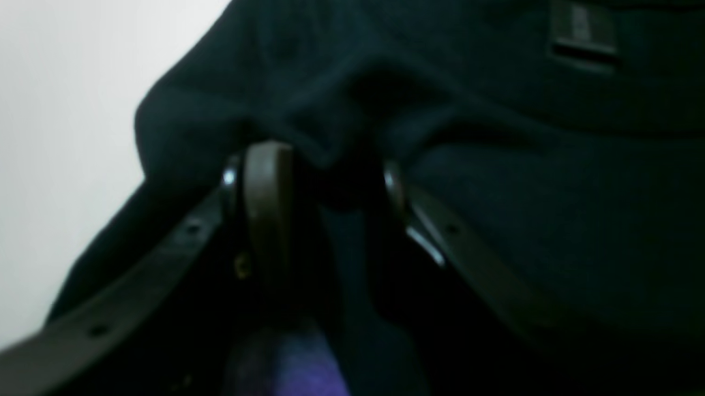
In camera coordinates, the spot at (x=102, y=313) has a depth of 5.6 centimetres.
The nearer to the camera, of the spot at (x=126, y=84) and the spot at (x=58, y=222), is the spot at (x=58, y=222).
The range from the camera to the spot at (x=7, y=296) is 14.7 centimetres.
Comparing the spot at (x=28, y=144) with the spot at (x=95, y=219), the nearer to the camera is the spot at (x=95, y=219).
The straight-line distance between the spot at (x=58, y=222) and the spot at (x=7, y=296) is 3.6 centimetres.
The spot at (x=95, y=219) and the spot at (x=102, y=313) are 12.7 centimetres apart.
